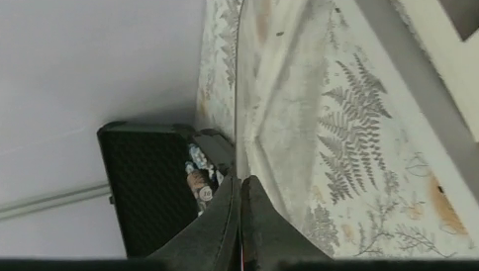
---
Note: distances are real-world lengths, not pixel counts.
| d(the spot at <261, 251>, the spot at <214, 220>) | 2.1cm. |
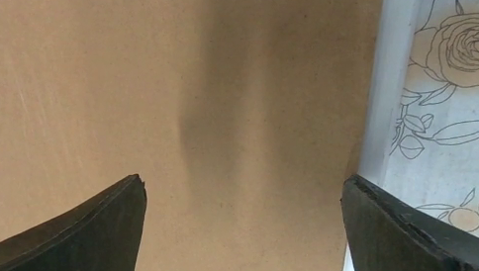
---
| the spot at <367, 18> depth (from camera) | 13.7cm. |
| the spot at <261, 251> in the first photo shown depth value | 8.2cm. |
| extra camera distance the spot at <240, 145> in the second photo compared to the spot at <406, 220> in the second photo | 7.7cm. |
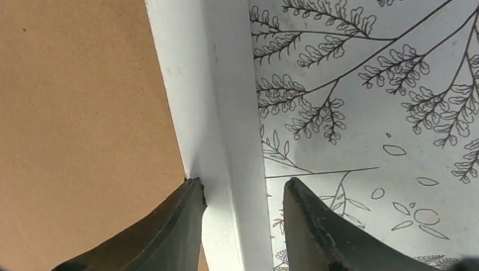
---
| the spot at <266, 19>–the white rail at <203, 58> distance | 2.3cm. |
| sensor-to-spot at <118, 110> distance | 16.7cm. |
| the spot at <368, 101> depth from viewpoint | 12.9cm. |
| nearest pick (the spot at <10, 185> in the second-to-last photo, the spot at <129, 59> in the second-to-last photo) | The spot at <129, 59> in the second-to-last photo. |
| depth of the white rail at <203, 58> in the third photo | 12.3cm. |
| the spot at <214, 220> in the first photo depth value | 10.1cm. |
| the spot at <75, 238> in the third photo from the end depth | 99.0cm. |
